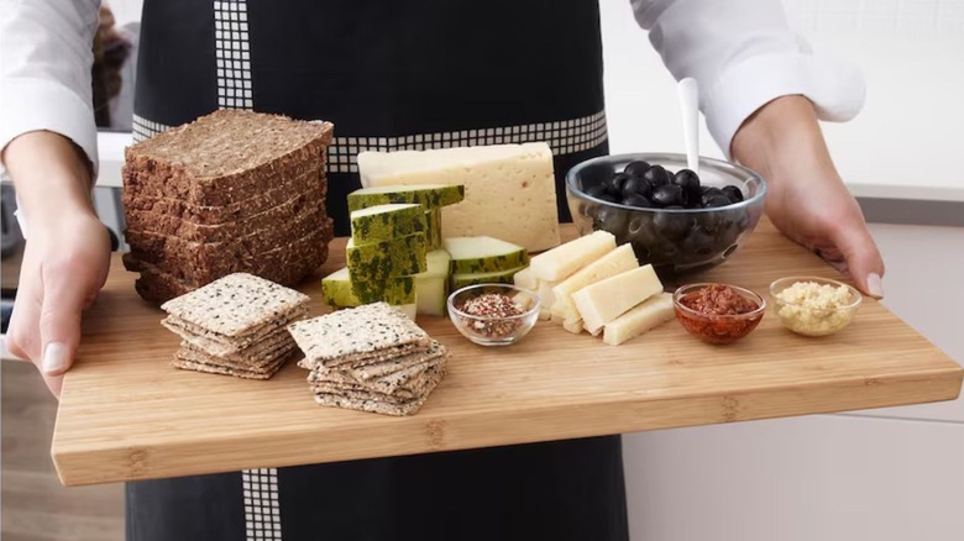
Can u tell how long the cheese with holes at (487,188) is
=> The estimate for the length of the cheese with holes at (487,188) is 13.2cm.
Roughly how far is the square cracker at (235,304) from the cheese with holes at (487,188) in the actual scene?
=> Straight-line distance, the square cracker at (235,304) to the cheese with holes at (487,188): 19.9cm.
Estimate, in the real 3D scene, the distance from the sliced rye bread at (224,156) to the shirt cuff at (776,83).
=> The sliced rye bread at (224,156) and the shirt cuff at (776,83) sit about 42.2cm from each other.
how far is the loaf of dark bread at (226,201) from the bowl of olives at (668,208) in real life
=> The real-world distance between the bowl of olives at (668,208) and the loaf of dark bread at (226,201) is approximately 27.8cm.
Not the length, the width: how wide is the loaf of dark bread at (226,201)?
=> The width of the loaf of dark bread at (226,201) is 10.0cm.
